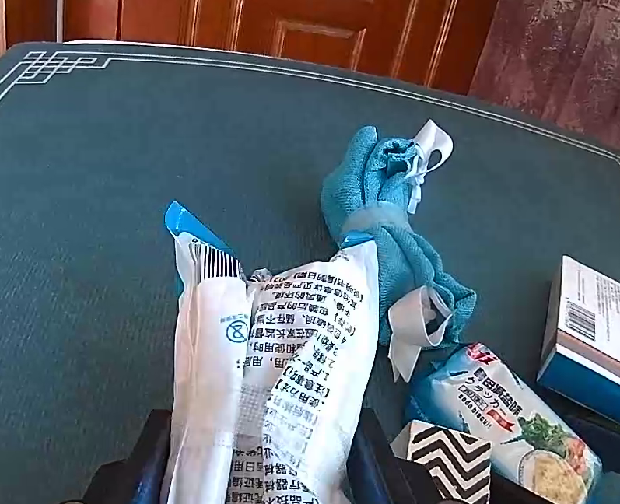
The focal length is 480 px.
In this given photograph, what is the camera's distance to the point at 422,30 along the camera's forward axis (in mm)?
896

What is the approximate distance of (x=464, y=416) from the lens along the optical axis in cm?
15.8

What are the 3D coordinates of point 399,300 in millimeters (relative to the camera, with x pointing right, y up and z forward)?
(34, -18, 179)

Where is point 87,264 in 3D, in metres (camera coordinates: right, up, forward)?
(-0.099, -0.004, 0.198)

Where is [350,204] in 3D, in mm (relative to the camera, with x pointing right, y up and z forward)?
(18, 21, 213)

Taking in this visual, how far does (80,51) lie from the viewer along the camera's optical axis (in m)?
0.377

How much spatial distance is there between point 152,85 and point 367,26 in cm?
67.1

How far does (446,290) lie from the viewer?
0.184 meters

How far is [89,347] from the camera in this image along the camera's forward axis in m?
0.167

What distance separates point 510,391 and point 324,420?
0.105 meters

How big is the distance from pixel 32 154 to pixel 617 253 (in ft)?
1.365

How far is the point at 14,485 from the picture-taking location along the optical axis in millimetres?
120

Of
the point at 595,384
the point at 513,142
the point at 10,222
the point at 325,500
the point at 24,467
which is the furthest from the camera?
the point at 513,142

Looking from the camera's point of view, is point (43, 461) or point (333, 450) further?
point (43, 461)

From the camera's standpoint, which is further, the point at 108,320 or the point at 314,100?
the point at 314,100

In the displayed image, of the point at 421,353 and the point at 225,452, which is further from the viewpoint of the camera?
the point at 421,353

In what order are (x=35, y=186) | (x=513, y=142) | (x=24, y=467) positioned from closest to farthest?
(x=24, y=467), (x=35, y=186), (x=513, y=142)

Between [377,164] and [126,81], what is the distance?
0.778ft

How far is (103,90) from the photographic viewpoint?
32.3cm

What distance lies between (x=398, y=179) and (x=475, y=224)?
106mm

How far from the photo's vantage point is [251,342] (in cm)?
10.4

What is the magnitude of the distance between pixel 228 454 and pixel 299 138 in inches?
10.23

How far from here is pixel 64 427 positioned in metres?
0.141
